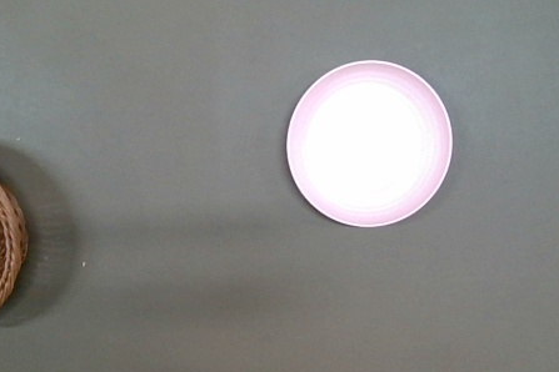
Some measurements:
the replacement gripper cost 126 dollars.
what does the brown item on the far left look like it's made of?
wicker or something similar
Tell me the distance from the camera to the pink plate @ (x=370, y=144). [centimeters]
Looks like 59.2 centimetres.
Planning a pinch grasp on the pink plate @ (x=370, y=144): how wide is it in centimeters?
I'd estimate 19.8 centimetres.
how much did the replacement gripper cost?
it cost 126 dollars.
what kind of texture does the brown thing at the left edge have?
it has a woven, braided texture.
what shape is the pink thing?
round, like a circle
